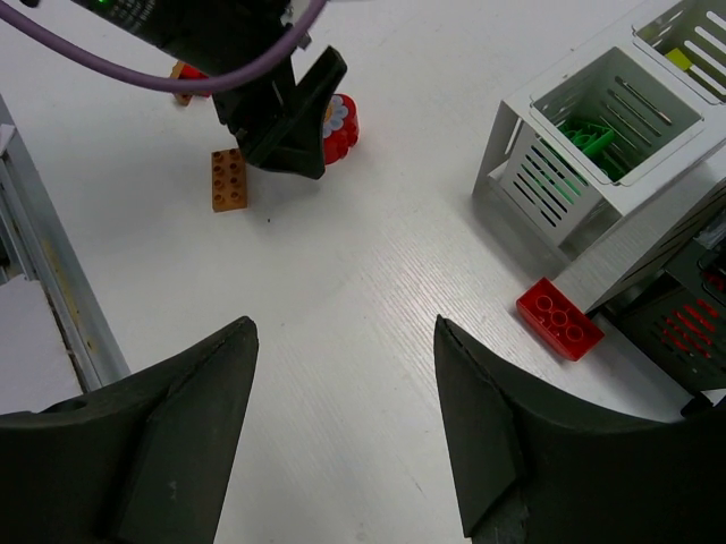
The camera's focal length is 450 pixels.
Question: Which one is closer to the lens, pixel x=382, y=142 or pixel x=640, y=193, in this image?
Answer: pixel x=640, y=193

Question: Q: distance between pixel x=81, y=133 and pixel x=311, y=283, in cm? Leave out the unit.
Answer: 31.5

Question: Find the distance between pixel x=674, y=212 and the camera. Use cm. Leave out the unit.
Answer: 39.2

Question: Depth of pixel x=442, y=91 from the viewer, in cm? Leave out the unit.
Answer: 45.2

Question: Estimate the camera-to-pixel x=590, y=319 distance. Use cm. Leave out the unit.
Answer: 36.5

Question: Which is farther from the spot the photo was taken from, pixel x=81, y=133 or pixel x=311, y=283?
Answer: pixel x=81, y=133

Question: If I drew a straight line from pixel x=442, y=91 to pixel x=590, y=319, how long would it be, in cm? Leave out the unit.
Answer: 26.4

